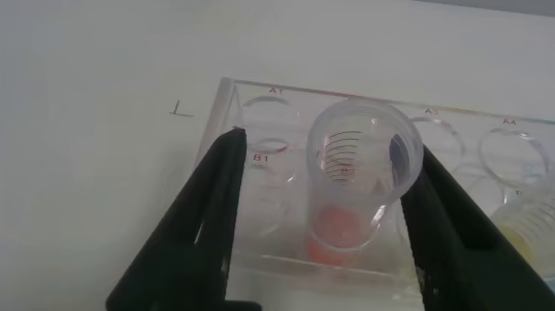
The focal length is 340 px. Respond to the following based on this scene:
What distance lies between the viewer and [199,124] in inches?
8.93

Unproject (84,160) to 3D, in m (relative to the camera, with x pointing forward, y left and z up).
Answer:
(0.215, 0.122, -0.003)

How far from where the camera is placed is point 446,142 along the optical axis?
0.22 metres

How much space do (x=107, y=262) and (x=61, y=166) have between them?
0.07 meters

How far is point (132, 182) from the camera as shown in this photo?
20.7 cm

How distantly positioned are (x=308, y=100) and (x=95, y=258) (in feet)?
0.53

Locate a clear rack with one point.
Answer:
(257, 112)

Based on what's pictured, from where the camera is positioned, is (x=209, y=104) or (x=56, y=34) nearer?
(x=209, y=104)

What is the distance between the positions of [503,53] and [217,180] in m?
0.27

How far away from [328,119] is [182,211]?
2.34 inches

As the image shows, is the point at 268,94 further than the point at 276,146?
Yes

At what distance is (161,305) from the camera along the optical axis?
0.240 ft

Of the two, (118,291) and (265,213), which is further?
(265,213)

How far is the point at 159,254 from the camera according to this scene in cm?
8.4

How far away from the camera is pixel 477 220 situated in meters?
0.09

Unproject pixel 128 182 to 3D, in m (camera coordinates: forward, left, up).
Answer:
(0.207, 0.091, -0.017)

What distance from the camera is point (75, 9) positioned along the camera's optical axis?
0.28 m

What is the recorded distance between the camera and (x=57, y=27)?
270mm
